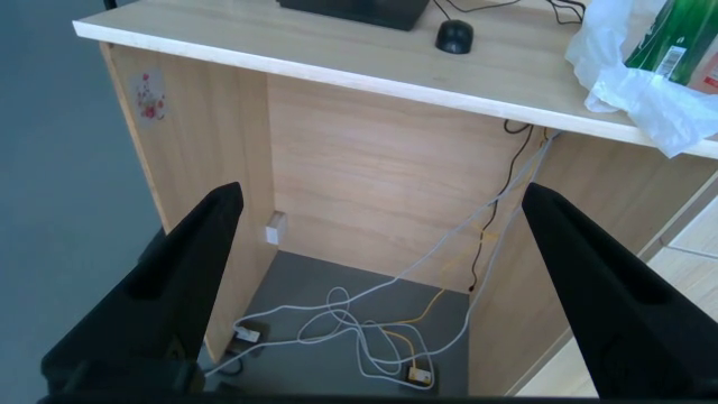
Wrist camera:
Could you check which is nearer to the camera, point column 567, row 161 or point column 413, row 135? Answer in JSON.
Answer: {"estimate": "point column 567, row 161"}
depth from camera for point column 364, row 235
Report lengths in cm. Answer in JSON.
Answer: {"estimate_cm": 119.7}
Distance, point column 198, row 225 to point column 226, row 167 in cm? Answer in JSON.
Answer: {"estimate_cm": 76.4}
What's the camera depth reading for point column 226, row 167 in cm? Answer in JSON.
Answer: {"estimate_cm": 81.8}
